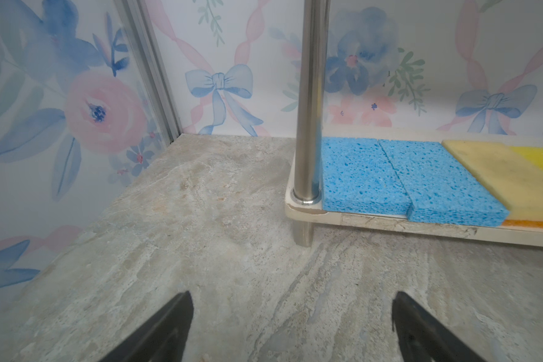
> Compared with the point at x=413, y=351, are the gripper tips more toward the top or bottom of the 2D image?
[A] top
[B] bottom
A
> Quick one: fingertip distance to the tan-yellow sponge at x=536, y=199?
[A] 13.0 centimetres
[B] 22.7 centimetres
B
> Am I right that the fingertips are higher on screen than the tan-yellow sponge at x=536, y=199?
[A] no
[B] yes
A
